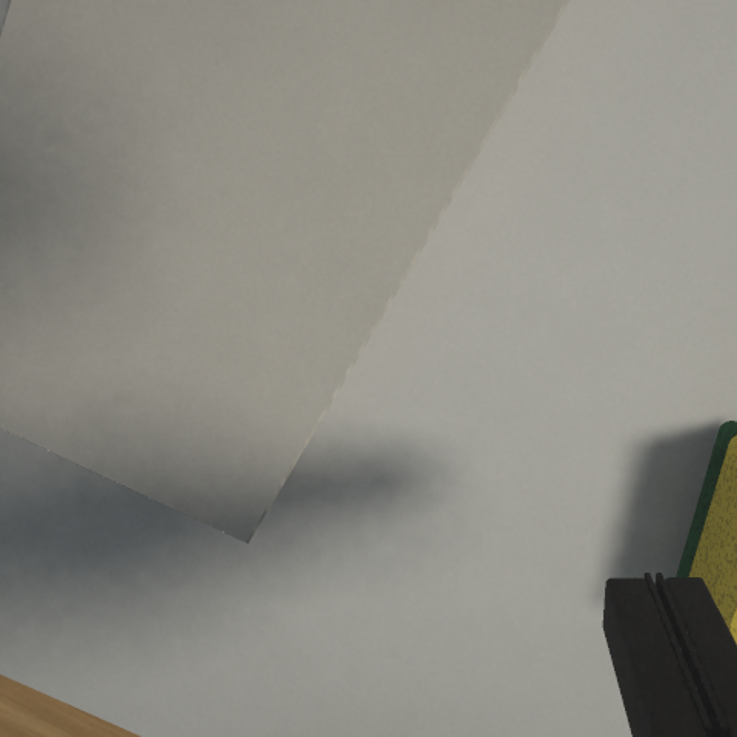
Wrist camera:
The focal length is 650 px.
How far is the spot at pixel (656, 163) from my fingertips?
9.2 cm
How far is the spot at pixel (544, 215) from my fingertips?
8.4 cm
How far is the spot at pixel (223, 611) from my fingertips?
13.7 cm
